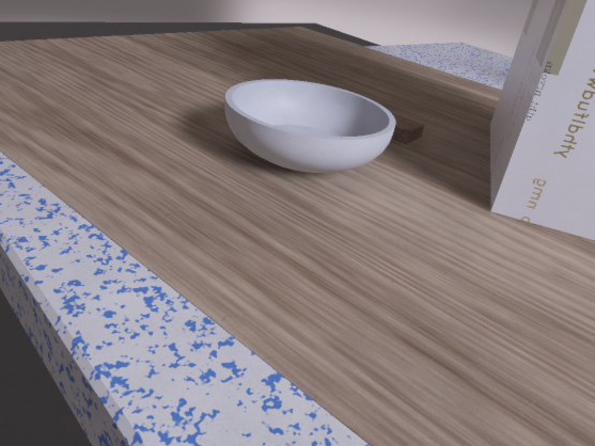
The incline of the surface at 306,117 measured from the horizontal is 42 degrees.
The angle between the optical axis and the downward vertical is 59 degrees.
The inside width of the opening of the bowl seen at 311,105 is 8 centimetres.
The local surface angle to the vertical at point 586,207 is 0 degrees.
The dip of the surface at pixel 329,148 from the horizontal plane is 85 degrees.
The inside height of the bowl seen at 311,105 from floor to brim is 2 centimetres.
